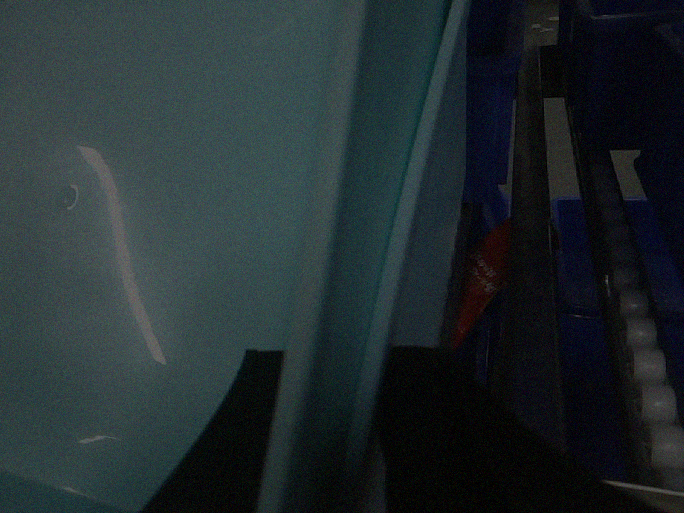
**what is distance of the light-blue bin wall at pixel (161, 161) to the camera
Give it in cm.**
20.5 centimetres.

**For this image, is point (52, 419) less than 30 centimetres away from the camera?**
Yes.

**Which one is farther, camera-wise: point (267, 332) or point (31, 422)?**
Point (31, 422).

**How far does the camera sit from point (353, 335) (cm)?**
9.8 centimetres.

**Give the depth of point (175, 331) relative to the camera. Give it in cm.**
19.4 centimetres.

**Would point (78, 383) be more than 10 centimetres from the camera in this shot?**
Yes.

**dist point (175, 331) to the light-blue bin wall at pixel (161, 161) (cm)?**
6.6 centimetres.

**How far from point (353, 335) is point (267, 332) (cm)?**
8.9 centimetres.

